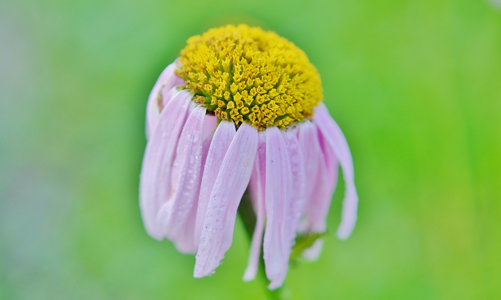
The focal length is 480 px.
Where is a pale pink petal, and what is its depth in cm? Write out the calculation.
Pixel: (276, 206)
Edge pixels: (275, 288), (276, 128)
Size in pixels = sqrt((276 - 275)^2 + (288 - 128)^2) = 160 px
Real size ≈ 2.1 cm
Depth = focal length * real size / size in pixels = 480 * 2.1 / 160 = 6.3 cm
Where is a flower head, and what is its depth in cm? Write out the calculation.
Pixel: (240, 149)
Edge pixels: (230, 25), (270, 288)
Size in pixels = sqrt((270 - 230)^2 + (288 - 25)^2) = 266 px
Real size ≈ 3.5 cm
Depth = focal length * real size / size in pixels = 480 * 3.5 / 266 = 6.3 cm
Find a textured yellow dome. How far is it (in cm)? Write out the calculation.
Pixel: (250, 76)
Edge pixels: (181, 54), (320, 98)
Size in pixels = sqrt((320 - 181)^2 + (98 - 54)^2) = 146 px
Real size ≈ 1.9 cm
Depth = focal length * real size / size in pixels = 480 * 1.9 / 146 = 6.2 cm
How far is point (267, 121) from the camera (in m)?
0.062
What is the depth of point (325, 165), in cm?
7.3
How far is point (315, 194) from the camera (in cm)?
7.3
